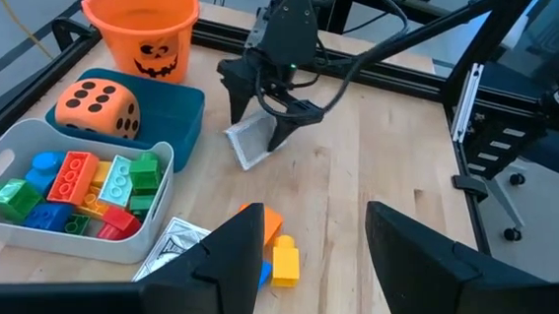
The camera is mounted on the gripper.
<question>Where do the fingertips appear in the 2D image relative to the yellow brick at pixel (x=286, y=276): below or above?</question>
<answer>Above</answer>
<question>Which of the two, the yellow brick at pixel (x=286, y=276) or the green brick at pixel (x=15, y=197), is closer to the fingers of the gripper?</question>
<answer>The yellow brick</answer>
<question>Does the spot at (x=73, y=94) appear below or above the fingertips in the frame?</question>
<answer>Above</answer>
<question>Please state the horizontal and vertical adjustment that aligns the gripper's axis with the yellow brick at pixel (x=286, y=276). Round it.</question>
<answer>Left 0.01 m / down 0.20 m</answer>
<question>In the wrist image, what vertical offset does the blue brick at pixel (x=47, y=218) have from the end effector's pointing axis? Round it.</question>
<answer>Down 0.13 m</answer>
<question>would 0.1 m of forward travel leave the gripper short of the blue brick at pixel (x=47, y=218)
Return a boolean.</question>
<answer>True</answer>
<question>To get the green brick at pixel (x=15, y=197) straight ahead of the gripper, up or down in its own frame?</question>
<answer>Down</answer>
